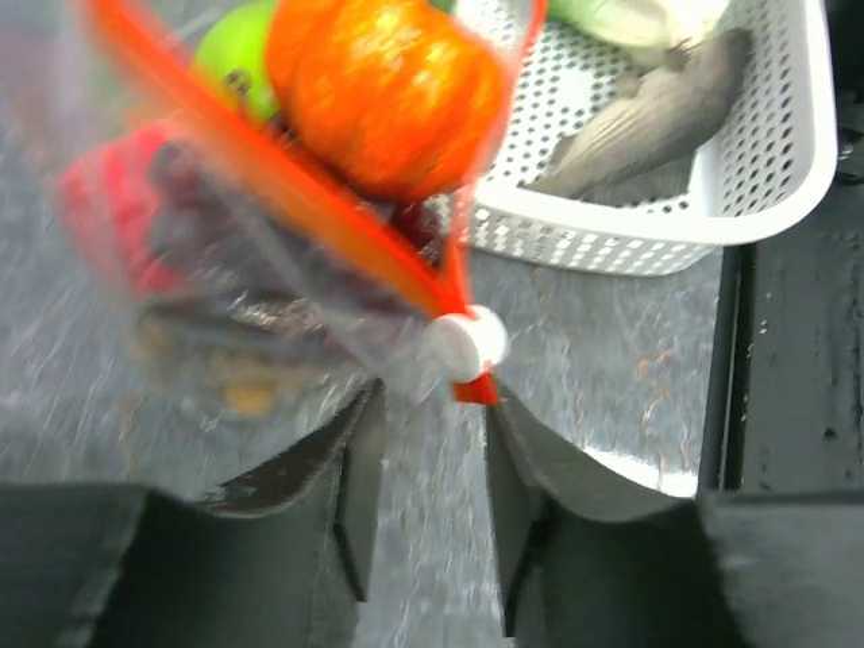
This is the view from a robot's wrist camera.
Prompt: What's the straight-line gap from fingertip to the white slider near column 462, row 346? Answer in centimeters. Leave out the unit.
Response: 3.8

